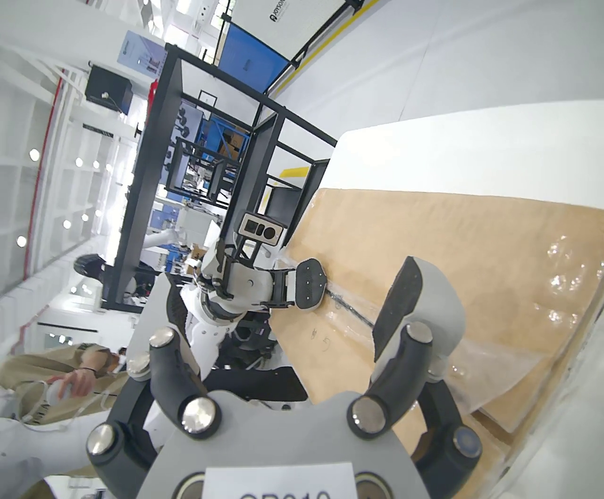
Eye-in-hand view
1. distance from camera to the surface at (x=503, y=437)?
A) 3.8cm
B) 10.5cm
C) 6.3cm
B
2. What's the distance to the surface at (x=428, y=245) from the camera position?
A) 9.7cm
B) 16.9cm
B
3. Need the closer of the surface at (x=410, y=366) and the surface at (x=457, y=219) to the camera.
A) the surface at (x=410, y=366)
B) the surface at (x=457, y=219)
A
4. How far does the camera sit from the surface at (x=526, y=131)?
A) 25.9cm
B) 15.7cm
A
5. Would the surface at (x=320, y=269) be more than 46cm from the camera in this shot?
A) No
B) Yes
A
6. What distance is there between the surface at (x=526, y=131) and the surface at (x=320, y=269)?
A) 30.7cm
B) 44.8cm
A
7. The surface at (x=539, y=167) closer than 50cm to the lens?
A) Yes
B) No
A
